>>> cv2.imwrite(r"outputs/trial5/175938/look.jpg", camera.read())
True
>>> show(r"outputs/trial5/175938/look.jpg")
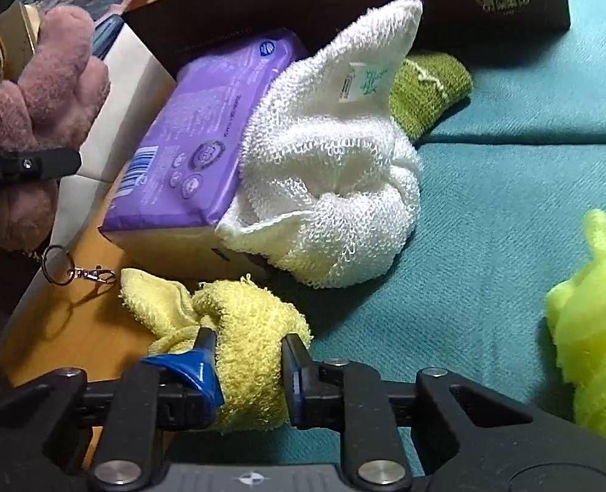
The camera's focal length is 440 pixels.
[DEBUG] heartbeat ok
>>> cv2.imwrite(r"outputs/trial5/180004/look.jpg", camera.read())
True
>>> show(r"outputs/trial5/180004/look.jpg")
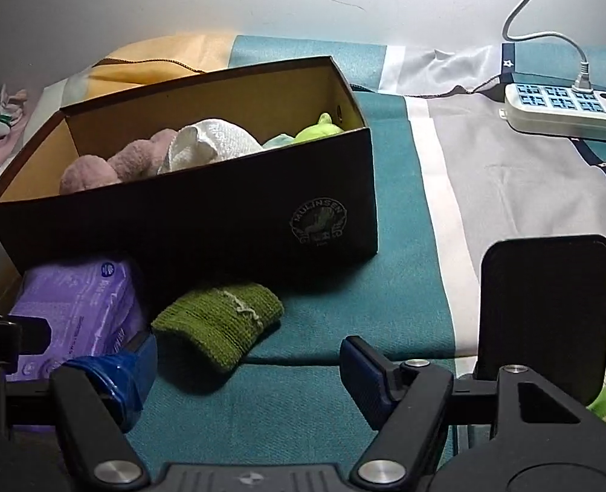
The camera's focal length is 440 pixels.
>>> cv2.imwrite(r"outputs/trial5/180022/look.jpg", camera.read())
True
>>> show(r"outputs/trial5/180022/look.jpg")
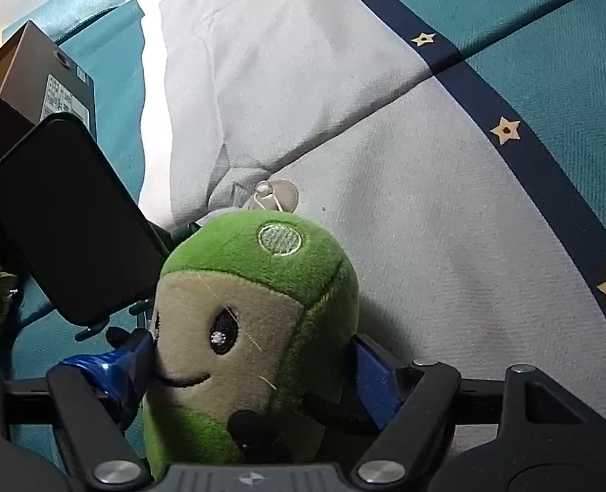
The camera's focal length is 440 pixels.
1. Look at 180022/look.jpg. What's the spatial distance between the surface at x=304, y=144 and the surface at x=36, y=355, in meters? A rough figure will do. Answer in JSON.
{"answer_m": 0.24}
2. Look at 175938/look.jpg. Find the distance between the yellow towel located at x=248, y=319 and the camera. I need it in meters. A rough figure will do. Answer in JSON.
{"answer_m": 0.13}
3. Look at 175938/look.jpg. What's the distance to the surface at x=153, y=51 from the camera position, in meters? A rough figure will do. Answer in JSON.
{"answer_m": 0.33}
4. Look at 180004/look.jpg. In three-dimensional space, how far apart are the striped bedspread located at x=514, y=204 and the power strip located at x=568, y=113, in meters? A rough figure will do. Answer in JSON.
{"answer_m": 0.19}
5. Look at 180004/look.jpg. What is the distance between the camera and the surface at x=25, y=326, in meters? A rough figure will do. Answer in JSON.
{"answer_m": 0.17}
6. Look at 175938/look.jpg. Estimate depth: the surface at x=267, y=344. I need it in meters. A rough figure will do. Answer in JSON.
{"answer_m": 0.13}
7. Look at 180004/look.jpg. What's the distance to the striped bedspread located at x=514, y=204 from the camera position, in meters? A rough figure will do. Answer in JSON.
{"answer_m": 0.39}
